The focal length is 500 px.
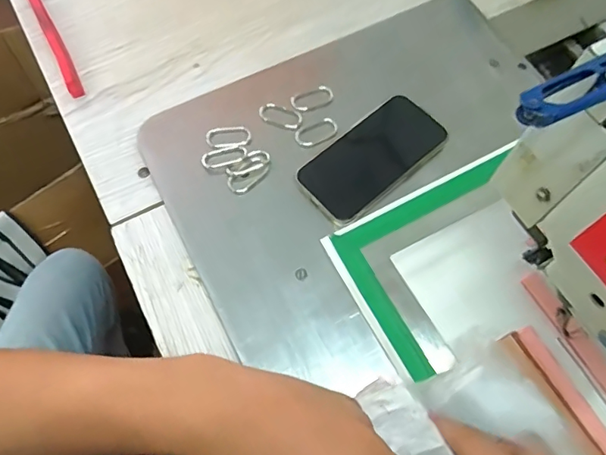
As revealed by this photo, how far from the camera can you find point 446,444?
1.074ft

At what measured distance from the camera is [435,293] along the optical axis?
435 millimetres

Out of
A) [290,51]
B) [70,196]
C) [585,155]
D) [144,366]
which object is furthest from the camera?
[70,196]

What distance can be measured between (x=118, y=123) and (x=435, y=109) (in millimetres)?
322

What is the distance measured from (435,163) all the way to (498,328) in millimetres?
163

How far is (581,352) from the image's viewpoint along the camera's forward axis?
1.369 ft

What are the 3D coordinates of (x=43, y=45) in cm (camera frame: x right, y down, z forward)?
(-29.6, -20.7, 55.5)

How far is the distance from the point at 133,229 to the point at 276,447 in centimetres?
27.6

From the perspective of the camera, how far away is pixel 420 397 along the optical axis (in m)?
0.355

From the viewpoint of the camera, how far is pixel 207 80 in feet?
1.763

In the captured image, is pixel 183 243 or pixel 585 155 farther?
pixel 183 243

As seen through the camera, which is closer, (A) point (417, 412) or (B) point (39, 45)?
(A) point (417, 412)

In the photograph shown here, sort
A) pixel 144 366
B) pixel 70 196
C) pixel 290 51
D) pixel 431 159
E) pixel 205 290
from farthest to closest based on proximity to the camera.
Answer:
1. pixel 70 196
2. pixel 290 51
3. pixel 431 159
4. pixel 205 290
5. pixel 144 366

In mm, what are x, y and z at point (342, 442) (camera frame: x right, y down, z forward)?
(20, 108, 254)

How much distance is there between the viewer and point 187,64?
54.4 centimetres

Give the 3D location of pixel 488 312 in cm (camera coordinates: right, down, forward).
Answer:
(15.4, 7.1, 42.9)

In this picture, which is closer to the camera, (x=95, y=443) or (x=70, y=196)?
(x=95, y=443)

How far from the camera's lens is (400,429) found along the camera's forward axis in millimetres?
340

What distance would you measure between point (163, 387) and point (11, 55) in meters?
0.950

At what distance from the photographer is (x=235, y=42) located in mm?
556

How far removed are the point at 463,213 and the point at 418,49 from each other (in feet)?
0.616

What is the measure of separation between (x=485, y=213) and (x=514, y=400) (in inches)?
6.87

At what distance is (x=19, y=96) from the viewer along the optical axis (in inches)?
41.55
